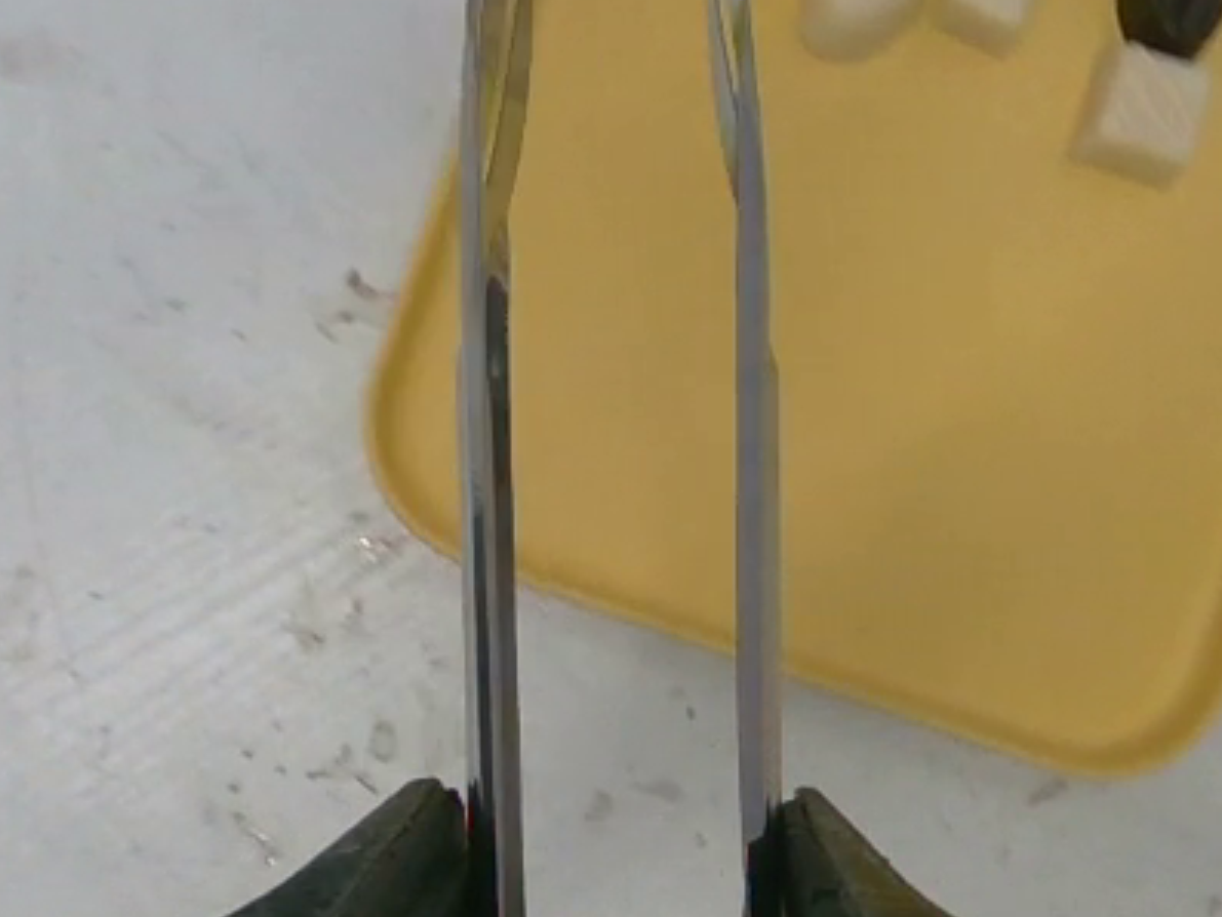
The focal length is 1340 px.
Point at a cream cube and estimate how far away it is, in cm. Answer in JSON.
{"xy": [1146, 93], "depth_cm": 31.4}
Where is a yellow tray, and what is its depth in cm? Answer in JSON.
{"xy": [1066, 333], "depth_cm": 33.0}
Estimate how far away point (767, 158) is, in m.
0.323
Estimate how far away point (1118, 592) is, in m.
0.336
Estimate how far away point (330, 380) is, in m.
0.321
